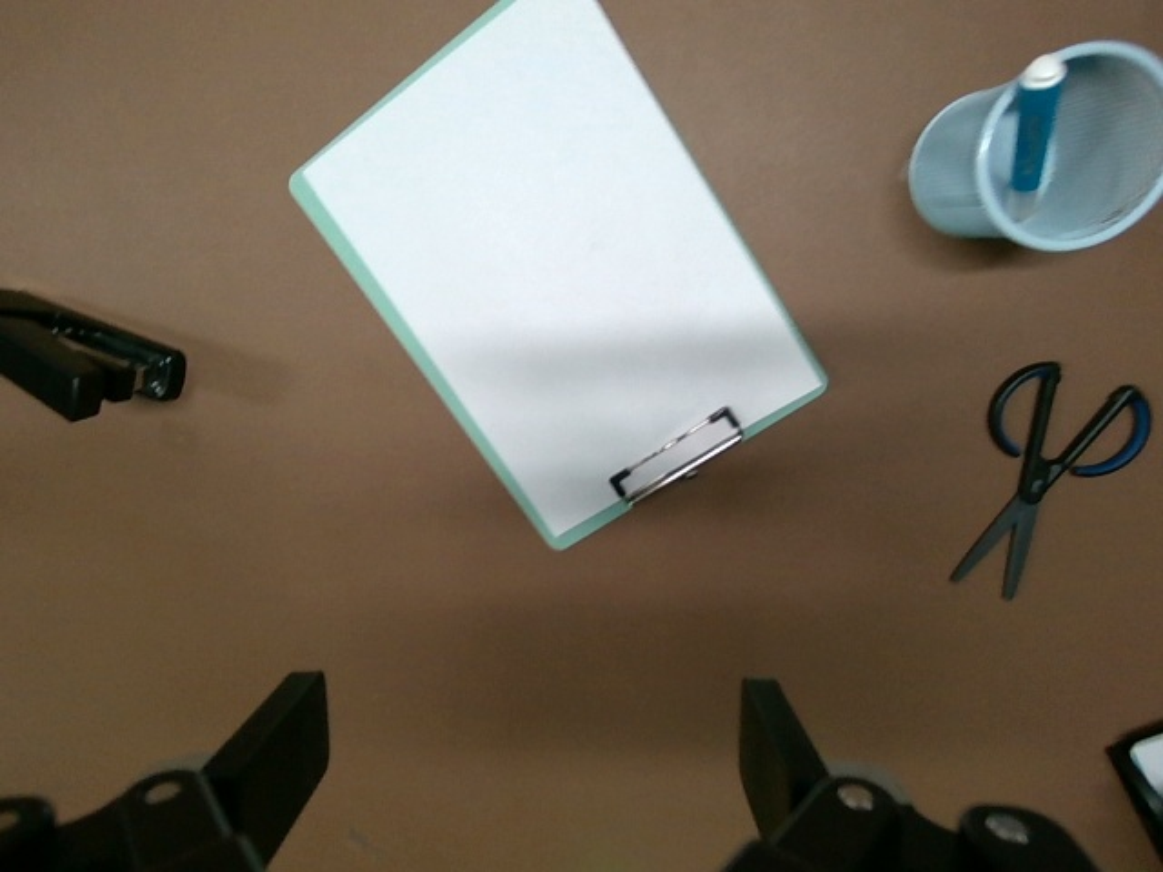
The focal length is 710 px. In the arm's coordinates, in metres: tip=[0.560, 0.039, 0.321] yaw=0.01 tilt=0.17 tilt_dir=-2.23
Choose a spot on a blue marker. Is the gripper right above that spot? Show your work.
Blue marker: pixel (1036, 124)
Where the gripper would land: (613, 411)
Offset right in the image ≈ 0.203 m
Offset up in the image ≈ 0.158 m
Image right, in the arm's axes = (cos(yaw), sin(yaw)) = (cos(0.01), sin(0.01)) = (1.000, 0.010)
Image up, in the arm's axes = (-sin(yaw), cos(yaw)) = (-0.010, 1.000)
Move = offset right * image right + offset up * image up = 0.203 * (1.000, 0.010) + 0.158 * (-0.010, 1.000) = (0.201, 0.160) m
New position = tip + move = (0.560, 0.039) + (0.201, 0.160) = (0.761, 0.199) m
Length of the move = sqrt(0.201^2 + 0.160^2) = 0.257 m
Lined up (within 0.02 m)? 0.257 >= 0.02, so no
